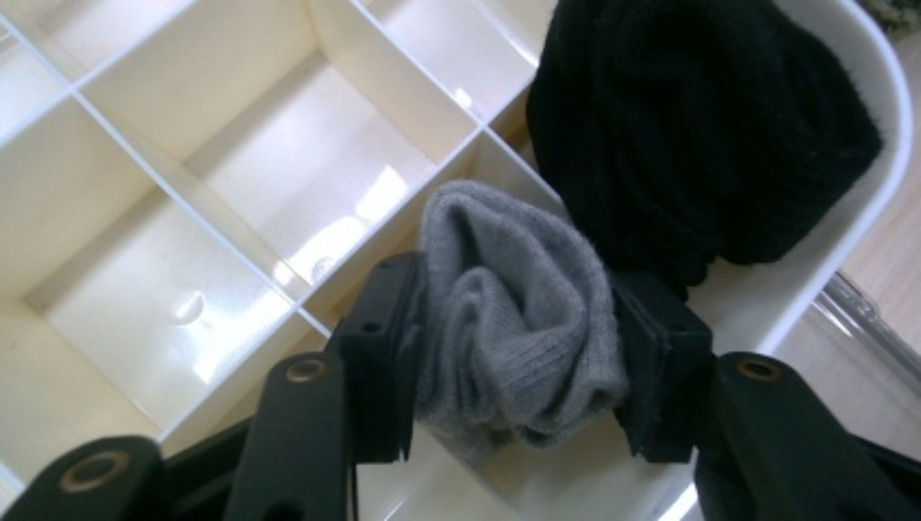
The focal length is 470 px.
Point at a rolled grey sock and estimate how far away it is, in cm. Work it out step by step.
Location: (511, 315)
Edges: (423, 319), (614, 322)
Size in the image = sqrt((614 - 423)**2 + (322 - 319)**2) = 191 px
Actual size ~ 3.3 cm
Depth = focal length * actual size / size in the image = 470 * 3.3 / 191 = 8.1 cm
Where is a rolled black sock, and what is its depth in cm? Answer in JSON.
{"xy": [696, 131], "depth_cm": 7.8}
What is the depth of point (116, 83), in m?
0.101
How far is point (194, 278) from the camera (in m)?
0.139
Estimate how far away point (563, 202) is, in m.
0.104
